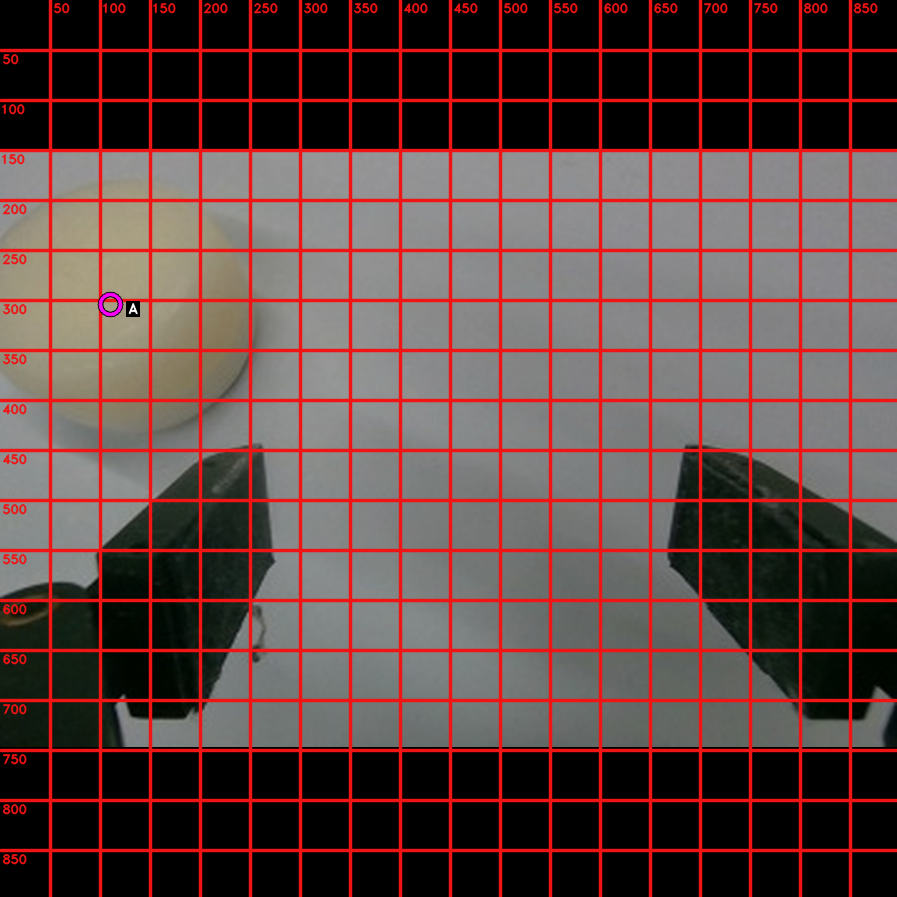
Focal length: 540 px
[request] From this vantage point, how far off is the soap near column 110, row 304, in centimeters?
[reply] approx. 13.0 centimeters
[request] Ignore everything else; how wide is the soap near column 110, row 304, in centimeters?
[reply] approx. 6.8 centimeters
